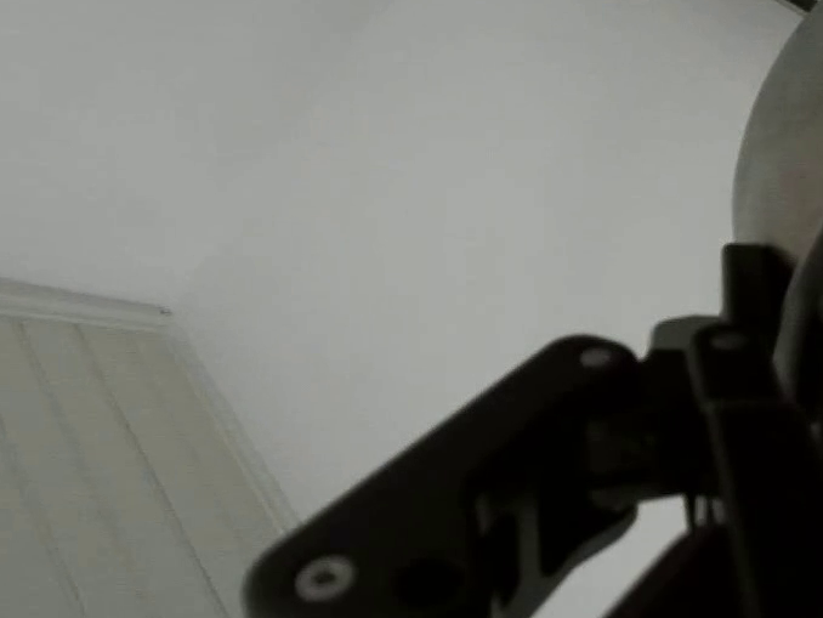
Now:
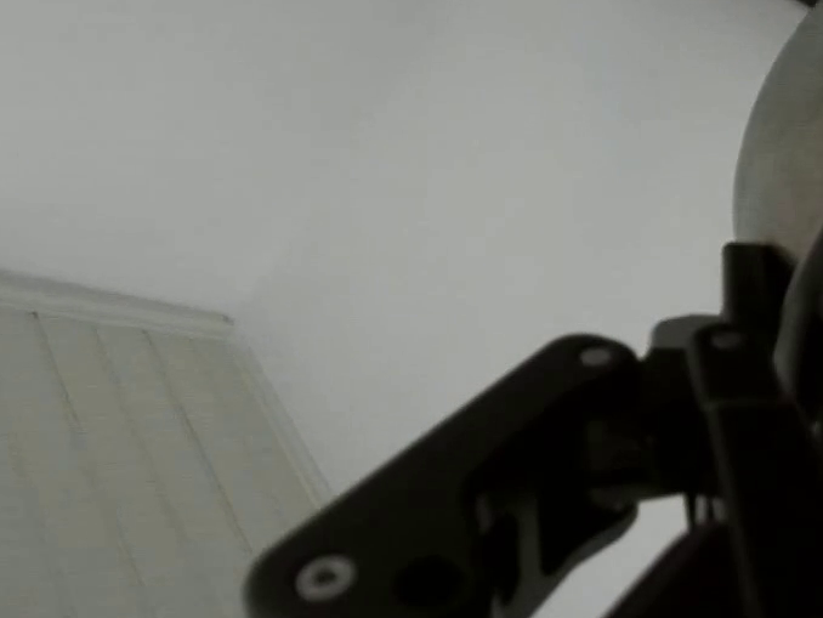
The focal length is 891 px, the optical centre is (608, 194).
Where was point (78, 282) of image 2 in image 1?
[1, 276]
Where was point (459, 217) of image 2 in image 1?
[403, 203]
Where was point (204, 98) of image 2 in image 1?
[133, 82]
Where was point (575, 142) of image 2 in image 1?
[521, 124]
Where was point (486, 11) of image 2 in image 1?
out of view
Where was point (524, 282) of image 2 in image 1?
[471, 267]
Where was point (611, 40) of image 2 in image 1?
[556, 20]
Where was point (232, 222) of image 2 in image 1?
[166, 212]
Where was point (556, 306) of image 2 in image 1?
[503, 291]
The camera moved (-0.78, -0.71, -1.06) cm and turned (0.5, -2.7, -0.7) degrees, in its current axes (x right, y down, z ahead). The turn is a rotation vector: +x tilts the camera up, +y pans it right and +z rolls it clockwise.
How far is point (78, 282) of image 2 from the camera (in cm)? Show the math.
In image 1: (1, 276)
Lens distortion: small
With the camera's turn undone = (1, 276) rotated by (-0.5, 2.7, 0.7) degrees = (59, 274)
Parallax in x = 59 − 78 = -19 px
Pixels from centre = 59 − 608 = -549 px
Depth = (focal length × move right − pixels from centre × move ahead) / parallax = (891 × (-0.78) − (-549) × (-1.06)) / (-19) = (-694.98 − 581.94) / (-19) = -1276.92 / (-19) = 67.2 cm
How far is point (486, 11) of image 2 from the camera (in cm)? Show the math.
In image 1: out of view, so can't triangulate
Depth ≈ 69.8 cm
